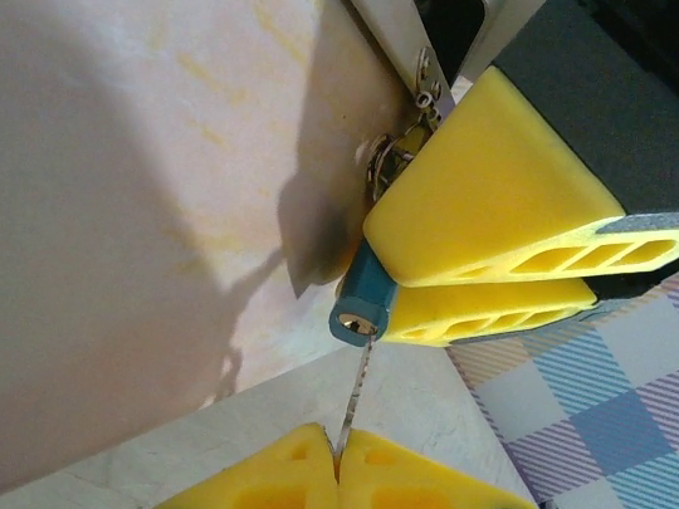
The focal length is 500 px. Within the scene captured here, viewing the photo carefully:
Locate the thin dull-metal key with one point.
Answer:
(357, 388)

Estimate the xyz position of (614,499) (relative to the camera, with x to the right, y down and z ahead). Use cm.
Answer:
(35.5, 31.7, 62.3)

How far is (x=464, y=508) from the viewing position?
6.3cm

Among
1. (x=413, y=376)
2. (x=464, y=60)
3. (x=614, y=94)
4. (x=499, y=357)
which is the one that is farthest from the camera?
(x=499, y=357)

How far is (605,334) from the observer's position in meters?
0.62

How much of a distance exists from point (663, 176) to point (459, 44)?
0.274 ft

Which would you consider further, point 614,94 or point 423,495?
point 614,94

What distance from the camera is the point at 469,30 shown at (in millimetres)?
149

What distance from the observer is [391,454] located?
79mm

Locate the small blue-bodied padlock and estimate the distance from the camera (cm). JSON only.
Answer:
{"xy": [358, 299], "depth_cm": 9.3}

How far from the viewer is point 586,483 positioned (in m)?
0.63

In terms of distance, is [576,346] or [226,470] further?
[576,346]

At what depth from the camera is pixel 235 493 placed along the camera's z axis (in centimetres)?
6.9

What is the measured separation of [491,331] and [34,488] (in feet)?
0.52

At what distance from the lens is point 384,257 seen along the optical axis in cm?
9.4

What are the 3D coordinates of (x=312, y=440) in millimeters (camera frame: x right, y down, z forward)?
(-5, 32, 84)

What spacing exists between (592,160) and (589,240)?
1.5cm

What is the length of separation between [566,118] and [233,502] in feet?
0.28

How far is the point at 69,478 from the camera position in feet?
0.57
